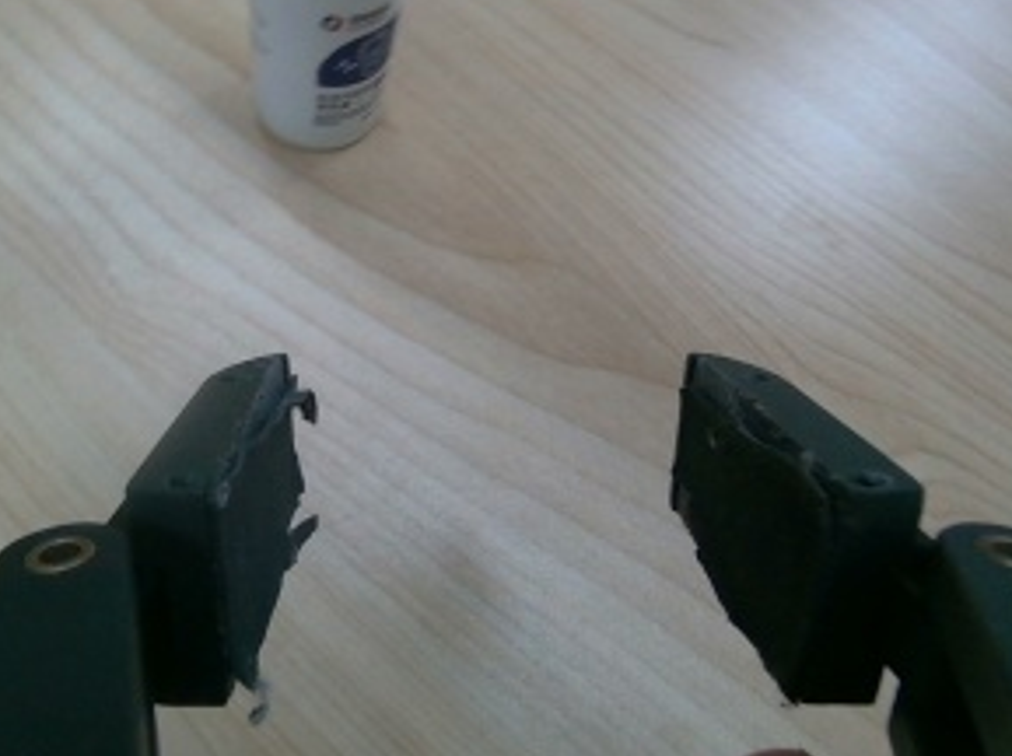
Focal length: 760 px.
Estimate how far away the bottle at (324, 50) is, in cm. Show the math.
Actual span ≈ 2.9 cm
Opposite edges: (253, 50), (390, 50)
Apparent span = 390 - 253 = 137 px
Distance = focal length · actual span / apparent span = 760 · 2.9 / 137 = 16.1 cm
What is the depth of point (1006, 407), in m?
0.190
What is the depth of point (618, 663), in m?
0.150
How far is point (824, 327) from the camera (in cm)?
18.9
